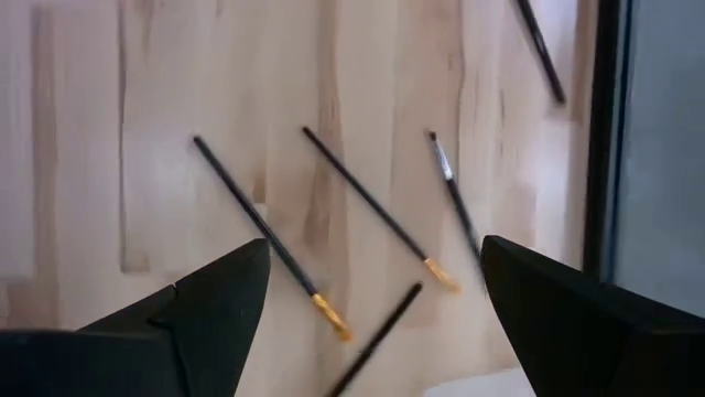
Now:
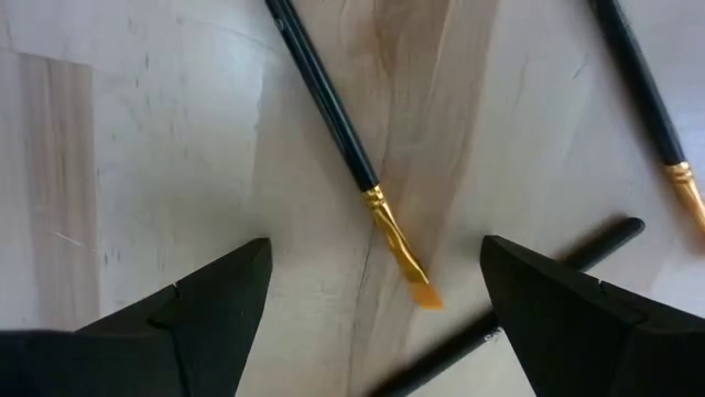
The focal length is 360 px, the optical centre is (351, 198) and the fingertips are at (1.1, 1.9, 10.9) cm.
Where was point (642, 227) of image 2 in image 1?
[422, 286]
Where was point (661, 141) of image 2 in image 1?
[418, 253]
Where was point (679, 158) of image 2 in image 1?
[426, 257]
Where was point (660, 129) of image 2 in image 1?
[416, 249]
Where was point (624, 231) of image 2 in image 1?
[417, 289]
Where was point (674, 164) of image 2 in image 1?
[425, 260]
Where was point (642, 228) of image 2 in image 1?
[423, 286]
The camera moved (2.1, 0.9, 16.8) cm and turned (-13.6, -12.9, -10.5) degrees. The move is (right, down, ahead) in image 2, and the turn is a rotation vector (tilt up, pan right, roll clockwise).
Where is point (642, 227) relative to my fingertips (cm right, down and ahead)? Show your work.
Same point in image 1: (422, 286)
Lens distortion: small
With the camera's turn undone = (422, 286) rotated by (13.6, 12.9, 10.5) degrees = (497, 221)
Parallax in x = 497 − 642 = -145 px
Pixels from centre = 497 − 351 = 146 px
Depth = (focal length × move right − pixels from centre × move ahead) / parallax = (360 × 2.1 − 146 × 16.8) / (-145) = (756 − 2452.8) / (-145) = -1696.8 / (-145) = 11.7 cm
Right of the camera ≈ 9.6 cm
Down from the camera ≈ 1.0 cm
From the fingertips = (right, down, depth) − fingertips = (9.6, 1.0, 11.7) − (1.1, 1.9, 10.9) = (8.5, -0.9, 0.8) cm
Would the fingertips close on that exact spot? no
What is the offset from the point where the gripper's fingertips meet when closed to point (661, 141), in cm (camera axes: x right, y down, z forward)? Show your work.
Same point in image 1: (418, 253)
Lens distortion: small
With the camera's turn undone = (418, 253) rotated by (13.6, 12.9, 10.5) degrees = (501, 188)
Parallax in x = 501 − 661 = -160 px
Pixels from centre = 501 − 351 = 150 px
Depth = (focal length × move right − pixels from centre × move ahead) / parallax = (360 × 2.1 − 150 × 16.8) / (-160) = (756 − 2520) / (-160) = -1764 / (-160) = 11.0 cm
Right of the camera = (x − centre x) × depth / focal length = (661 − 351) × 11.0 / 360 = 9.5 cm
Down from the camera = (y − centre y) × depth / focal length = (141 − 198) × 11.0 / 360 = -1.7 cm
From the fingertips = (right, down, depth) − fingertips = (9.5, -1.7, 11.0) − (1.1, 1.9, 10.9) = (8.4, -3.6, 0.1) cm
Would the fingertips close on that exact spot? no
